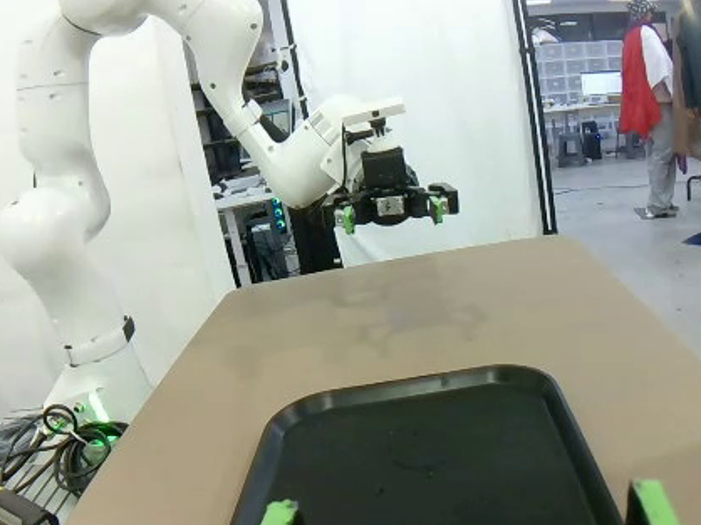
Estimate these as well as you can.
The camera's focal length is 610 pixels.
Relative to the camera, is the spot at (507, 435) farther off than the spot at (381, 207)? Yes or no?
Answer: No
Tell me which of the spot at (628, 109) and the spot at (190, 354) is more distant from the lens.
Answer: spot at (628, 109)
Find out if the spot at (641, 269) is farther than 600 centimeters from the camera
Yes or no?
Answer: No
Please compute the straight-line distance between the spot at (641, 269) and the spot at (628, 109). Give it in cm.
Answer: 145.2
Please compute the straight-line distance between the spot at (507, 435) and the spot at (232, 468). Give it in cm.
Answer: 23.8
